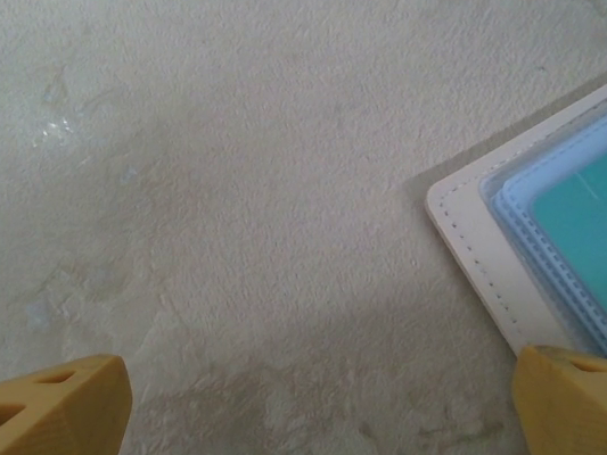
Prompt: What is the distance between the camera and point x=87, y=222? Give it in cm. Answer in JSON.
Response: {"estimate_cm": 12}

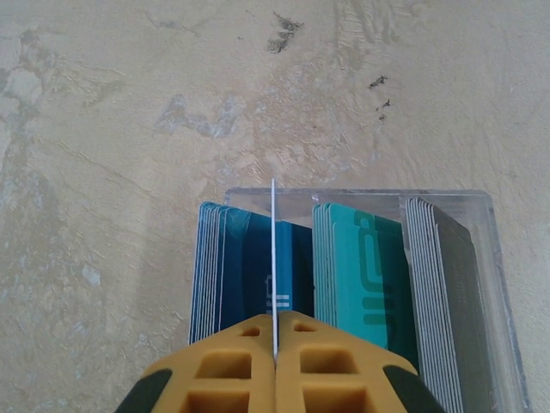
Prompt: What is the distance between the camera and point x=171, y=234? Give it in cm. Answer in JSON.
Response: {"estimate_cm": 20}

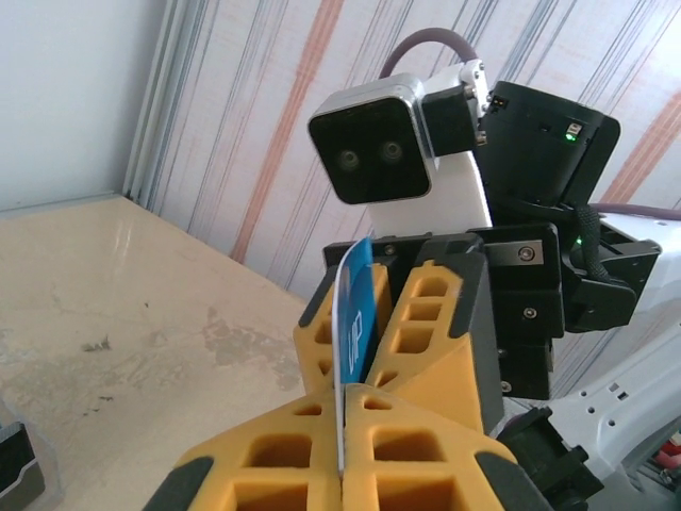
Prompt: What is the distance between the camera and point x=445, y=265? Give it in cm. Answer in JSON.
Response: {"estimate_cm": 15}

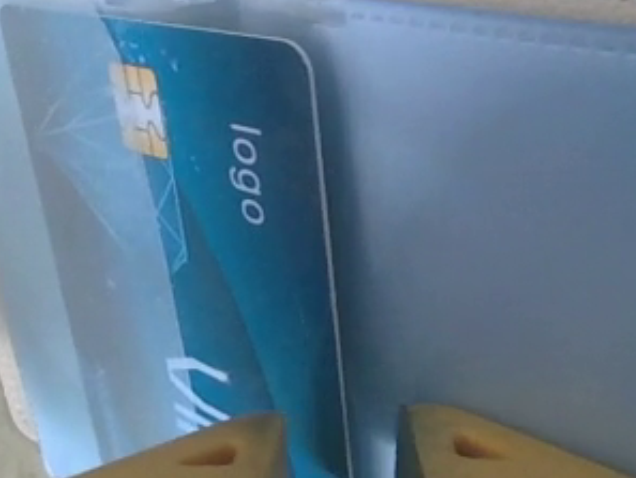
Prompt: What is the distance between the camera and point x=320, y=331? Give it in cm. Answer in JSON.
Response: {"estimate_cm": 9}

